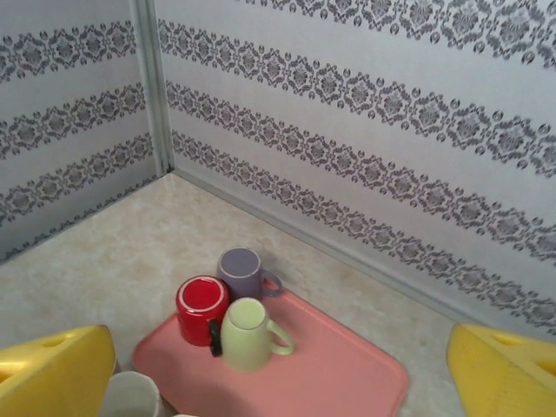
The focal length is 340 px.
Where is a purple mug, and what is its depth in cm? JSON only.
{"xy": [240, 269], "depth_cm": 58.5}
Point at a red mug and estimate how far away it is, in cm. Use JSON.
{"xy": [201, 297], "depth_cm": 53.8}
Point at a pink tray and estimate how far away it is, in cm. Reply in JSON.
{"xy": [336, 373], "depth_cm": 54.6}
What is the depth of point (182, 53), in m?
0.76
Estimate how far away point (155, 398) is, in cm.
40.4
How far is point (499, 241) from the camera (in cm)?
56.9
